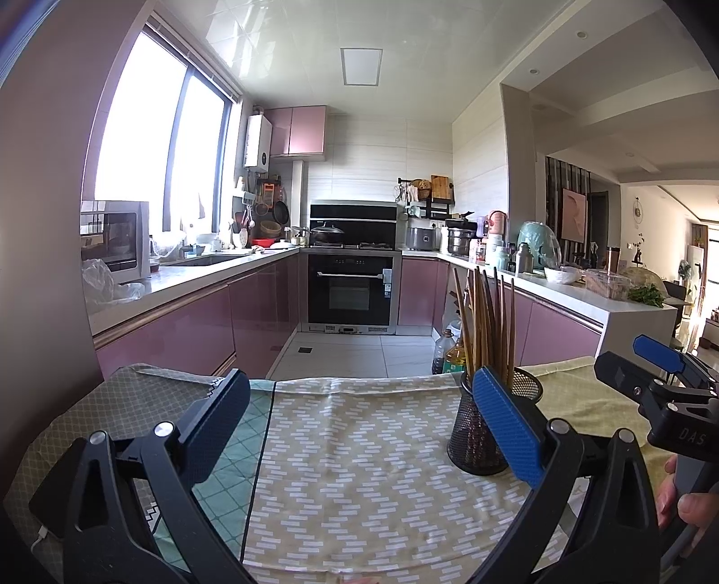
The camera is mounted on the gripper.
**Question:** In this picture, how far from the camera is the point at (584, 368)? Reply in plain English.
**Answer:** About 40.6 cm from the camera.

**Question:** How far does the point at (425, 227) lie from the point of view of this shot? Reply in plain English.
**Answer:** Somewhere near 278.8 cm.

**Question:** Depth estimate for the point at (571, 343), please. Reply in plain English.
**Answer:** Looks like 70.0 cm.

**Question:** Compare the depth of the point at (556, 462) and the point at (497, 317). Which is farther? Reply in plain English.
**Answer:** The point at (497, 317) is further away.

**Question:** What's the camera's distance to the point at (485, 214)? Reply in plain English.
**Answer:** I'd say 202.2 cm.

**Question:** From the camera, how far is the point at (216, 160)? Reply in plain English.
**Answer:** Roughly 194.1 cm from the viewpoint.

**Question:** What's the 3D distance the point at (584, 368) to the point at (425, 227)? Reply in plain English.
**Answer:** 252.8 cm

